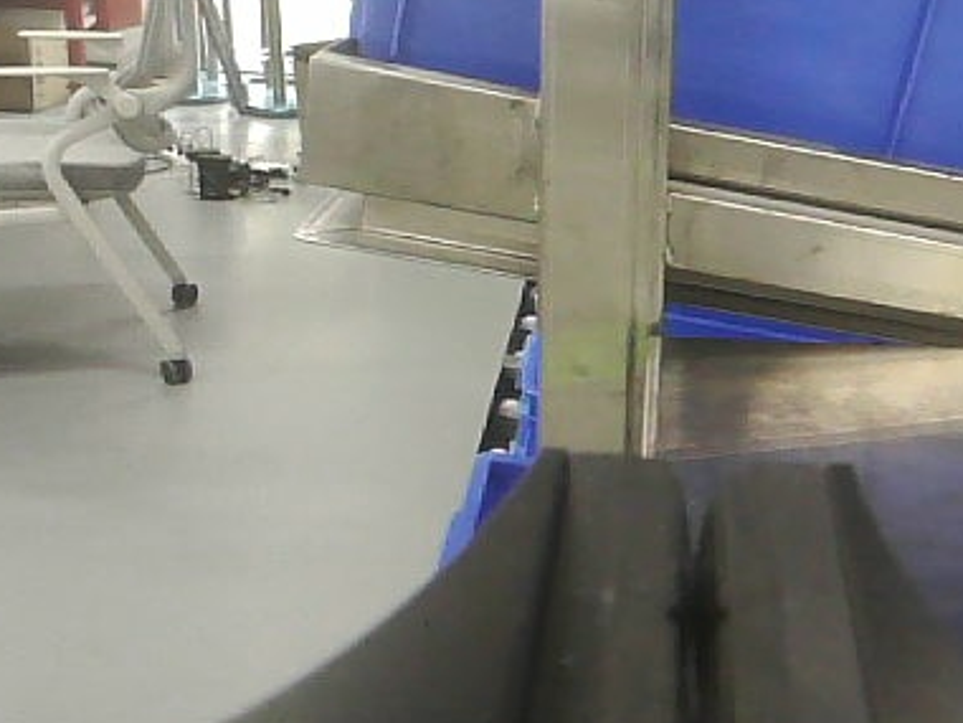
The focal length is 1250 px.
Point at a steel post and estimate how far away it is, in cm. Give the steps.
Pixel: (612, 74)
Opposite edges: (543, 72), (670, 73)
Span in pixels = √((670 - 543)² + (73 - 72)²) = 127 px
Physical span ≈ 6.1 cm
Distance = focal length × physical span / span in pixels = 1250 × 6.1 / 127 = 60.0 cm
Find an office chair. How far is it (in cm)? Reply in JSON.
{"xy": [62, 150], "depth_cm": 225.7}
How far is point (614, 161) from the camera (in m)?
0.613
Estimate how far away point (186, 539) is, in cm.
178.3
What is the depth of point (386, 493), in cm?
194.7
